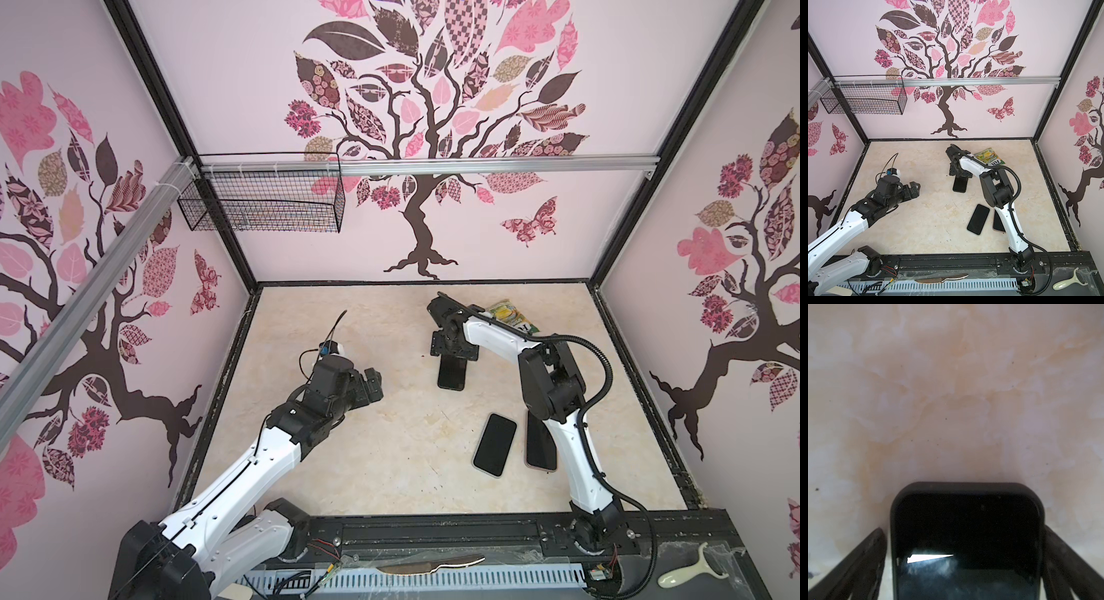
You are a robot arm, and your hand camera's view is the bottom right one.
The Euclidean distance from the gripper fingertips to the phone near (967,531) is 1.0 centimeters.
